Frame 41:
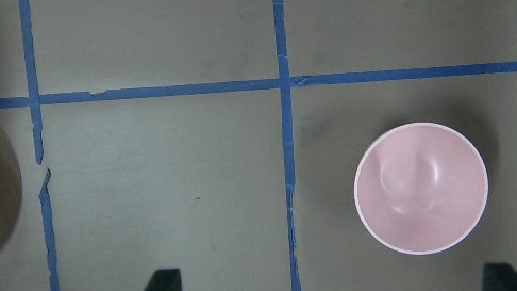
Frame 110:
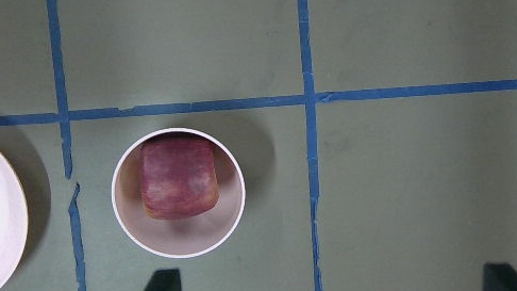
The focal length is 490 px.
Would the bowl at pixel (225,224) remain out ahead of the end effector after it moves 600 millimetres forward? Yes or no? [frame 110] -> No
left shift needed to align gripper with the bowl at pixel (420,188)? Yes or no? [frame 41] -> No
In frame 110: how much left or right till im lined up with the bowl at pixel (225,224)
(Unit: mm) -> Left: 79 millimetres
